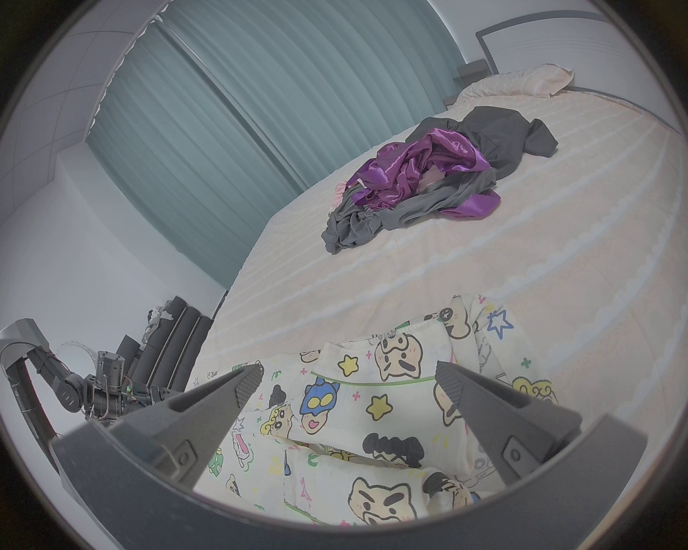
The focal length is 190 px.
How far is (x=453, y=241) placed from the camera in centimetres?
22.1

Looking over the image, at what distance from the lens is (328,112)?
1.083 m

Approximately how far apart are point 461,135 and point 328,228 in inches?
11.36

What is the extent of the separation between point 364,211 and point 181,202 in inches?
78.39

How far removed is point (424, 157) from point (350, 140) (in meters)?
1.329

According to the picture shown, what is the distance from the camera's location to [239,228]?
1.661m

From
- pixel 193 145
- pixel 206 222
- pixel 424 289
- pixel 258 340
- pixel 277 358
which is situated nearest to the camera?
pixel 424 289

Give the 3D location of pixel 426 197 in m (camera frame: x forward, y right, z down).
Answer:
(0.255, 0.126, -0.118)

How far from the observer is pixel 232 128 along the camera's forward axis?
1070 mm

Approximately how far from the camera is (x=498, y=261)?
165 mm

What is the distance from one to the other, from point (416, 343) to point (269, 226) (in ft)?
3.751

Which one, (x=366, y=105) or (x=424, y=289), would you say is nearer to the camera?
(x=424, y=289)

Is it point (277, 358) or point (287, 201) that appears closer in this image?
point (277, 358)

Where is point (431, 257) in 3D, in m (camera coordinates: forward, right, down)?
(0.227, 0.114, -0.024)

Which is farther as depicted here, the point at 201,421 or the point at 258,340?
the point at 258,340

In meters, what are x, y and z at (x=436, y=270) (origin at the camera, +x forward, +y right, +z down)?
(0.209, 0.112, -0.006)

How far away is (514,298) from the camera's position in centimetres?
13.4

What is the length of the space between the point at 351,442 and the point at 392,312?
0.138 metres

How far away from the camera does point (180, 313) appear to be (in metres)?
1.488

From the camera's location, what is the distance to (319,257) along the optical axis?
40.4 centimetres

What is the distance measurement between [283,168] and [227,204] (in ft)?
2.118

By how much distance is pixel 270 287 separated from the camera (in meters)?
0.451

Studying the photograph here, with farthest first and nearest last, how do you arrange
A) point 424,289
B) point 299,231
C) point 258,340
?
1. point 299,231
2. point 258,340
3. point 424,289
